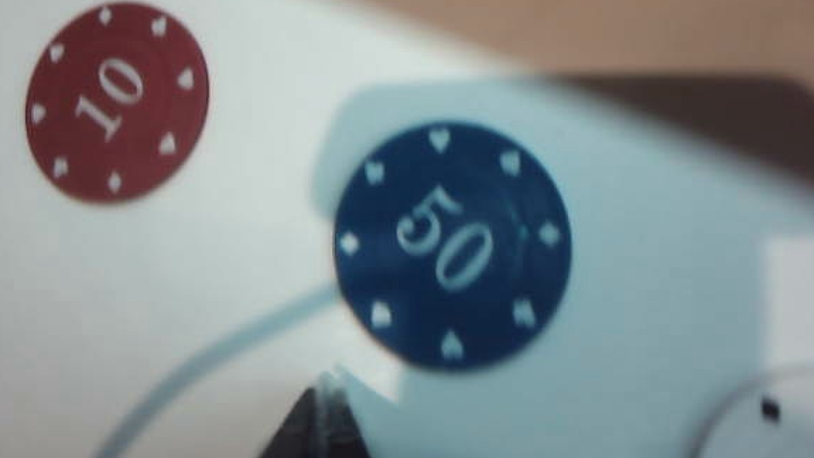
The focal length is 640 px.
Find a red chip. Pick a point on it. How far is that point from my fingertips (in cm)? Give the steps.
Where the fingertips would meet: pixel (323, 391), depth: about 9.6 cm
Red chip: pixel (119, 85), depth: about 12.5 cm
Forward = object depth - fingertip depth = 12.5 - 9.6 = 2.9 cm
Right of the fingertips: about -4.2 cm
Down from the fingertips: about -4.8 cm
Total distance = sqrt(forward^2 + right^2 + down^2) = sqrt(2.9^2 + (-4.2)^2 + (-4.8)^2) = 7.0 cm
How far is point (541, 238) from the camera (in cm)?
10.2
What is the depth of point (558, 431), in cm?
9.8
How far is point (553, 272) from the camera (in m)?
0.10
